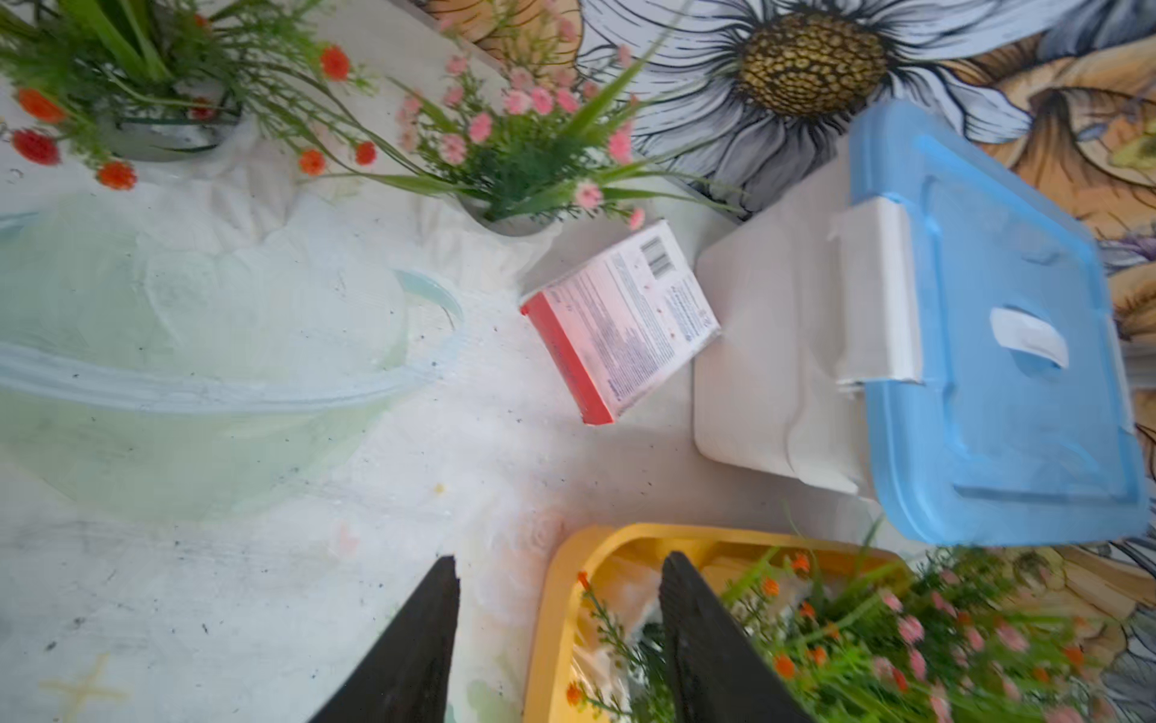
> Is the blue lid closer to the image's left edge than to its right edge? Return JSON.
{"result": "no"}
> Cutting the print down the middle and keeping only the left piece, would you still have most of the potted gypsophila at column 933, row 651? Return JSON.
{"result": "no"}
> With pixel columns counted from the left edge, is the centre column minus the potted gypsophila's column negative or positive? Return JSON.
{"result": "negative"}
